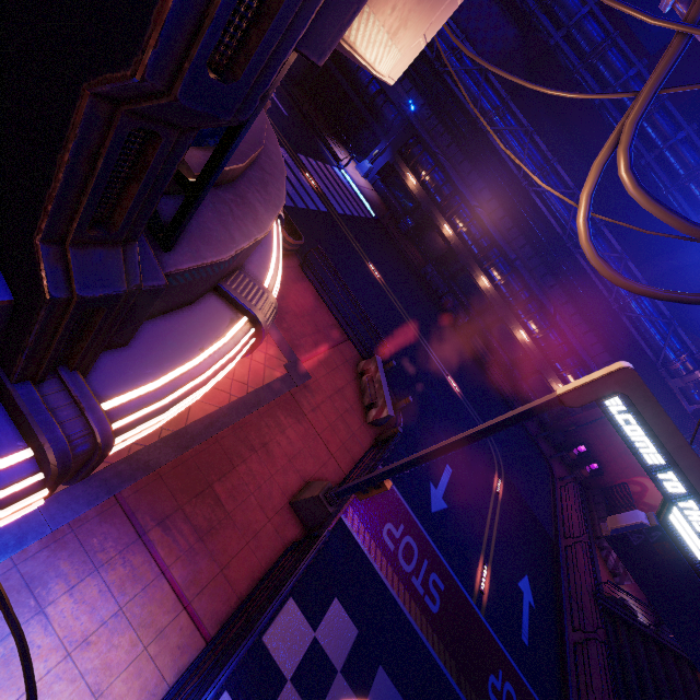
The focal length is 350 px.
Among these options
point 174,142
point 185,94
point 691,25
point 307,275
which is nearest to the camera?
point 185,94

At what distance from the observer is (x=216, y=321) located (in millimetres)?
3373

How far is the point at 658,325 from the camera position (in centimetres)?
2280

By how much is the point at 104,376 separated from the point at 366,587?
9.01m

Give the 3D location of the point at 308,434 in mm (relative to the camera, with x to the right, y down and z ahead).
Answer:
(-1165, 2407, 9938)

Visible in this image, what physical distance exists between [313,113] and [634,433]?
104ft

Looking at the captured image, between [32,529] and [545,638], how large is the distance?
1689 centimetres

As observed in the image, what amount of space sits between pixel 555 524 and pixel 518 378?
1127cm

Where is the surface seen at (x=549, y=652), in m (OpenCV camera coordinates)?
(7.47, 11.32, 13.10)

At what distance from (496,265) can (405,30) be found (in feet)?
90.7

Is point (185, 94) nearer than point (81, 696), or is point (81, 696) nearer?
point (185, 94)

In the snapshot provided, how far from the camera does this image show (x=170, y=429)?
728 centimetres

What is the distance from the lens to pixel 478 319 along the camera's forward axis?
92.7ft

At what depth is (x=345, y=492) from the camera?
7.90 m

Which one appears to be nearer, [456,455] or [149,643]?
[149,643]

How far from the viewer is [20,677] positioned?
4.39 meters

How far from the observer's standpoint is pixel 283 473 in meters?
8.69

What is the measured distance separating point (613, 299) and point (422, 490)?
19.4 m

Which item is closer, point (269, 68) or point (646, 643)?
point (269, 68)

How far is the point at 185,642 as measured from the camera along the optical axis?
5695 mm

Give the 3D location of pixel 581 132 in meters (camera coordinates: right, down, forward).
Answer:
(20.78, -19.50, 31.44)

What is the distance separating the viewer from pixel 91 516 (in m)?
5.68

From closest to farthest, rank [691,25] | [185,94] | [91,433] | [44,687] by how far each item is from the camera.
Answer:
[185,94]
[91,433]
[44,687]
[691,25]
